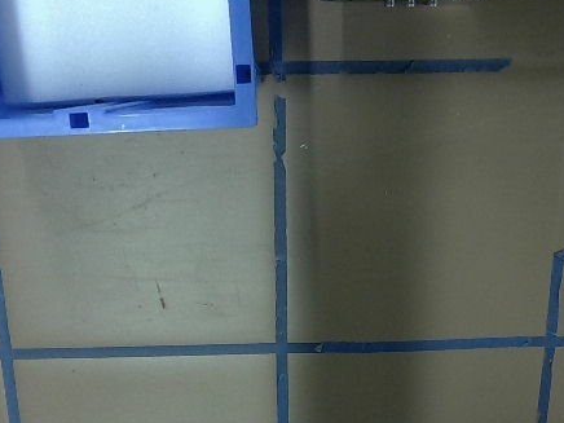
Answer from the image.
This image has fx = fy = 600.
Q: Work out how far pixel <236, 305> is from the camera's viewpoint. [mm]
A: approx. 513 mm
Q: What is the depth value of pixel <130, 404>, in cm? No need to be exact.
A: approx. 53 cm
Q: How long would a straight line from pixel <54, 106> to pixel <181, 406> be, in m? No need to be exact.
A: approx. 0.28 m
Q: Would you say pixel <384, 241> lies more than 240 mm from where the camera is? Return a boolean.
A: true
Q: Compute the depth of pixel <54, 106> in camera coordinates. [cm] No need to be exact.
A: approx. 45 cm
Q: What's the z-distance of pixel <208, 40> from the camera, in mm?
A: approx. 439 mm
